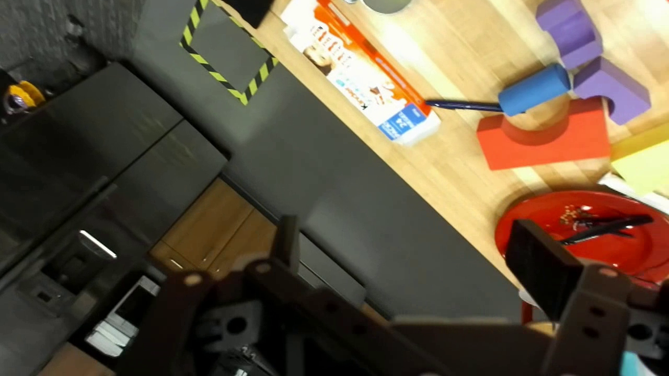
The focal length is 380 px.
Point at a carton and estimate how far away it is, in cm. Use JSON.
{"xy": [361, 78], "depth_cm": 56.9}
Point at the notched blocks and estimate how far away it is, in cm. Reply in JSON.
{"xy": [608, 85], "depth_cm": 43.9}
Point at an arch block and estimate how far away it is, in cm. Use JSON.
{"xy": [583, 136], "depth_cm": 48.9}
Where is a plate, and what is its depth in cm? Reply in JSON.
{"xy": [532, 208], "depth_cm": 62.6}
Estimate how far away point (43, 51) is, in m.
2.188
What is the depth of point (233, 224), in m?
2.507
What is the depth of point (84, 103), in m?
1.917
